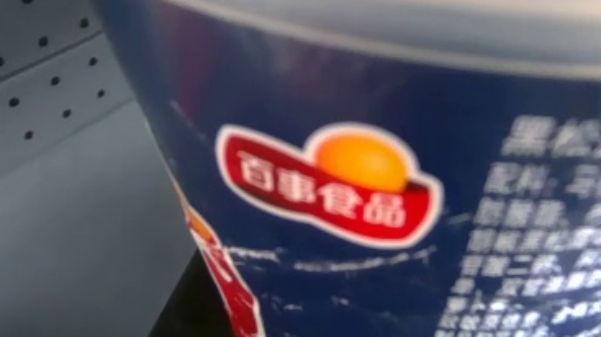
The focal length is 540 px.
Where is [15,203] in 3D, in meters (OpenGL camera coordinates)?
(-0.167, -0.021, -0.323)

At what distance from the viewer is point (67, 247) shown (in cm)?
35.8

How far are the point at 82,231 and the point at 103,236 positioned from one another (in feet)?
0.05

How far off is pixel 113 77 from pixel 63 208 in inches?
3.54

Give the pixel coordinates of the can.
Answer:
(464, 205)

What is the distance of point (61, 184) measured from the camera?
0.34 metres

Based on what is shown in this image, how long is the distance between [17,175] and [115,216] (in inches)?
3.04

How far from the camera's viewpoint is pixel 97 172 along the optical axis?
36.0 cm

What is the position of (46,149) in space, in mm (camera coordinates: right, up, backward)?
(-149, 11, -323)

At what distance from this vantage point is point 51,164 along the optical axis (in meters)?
0.33

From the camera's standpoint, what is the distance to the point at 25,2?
27.0cm

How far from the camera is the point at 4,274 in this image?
32.8 cm

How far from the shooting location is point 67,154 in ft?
1.12

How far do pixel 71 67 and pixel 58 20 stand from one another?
30mm

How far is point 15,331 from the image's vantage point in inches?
13.35
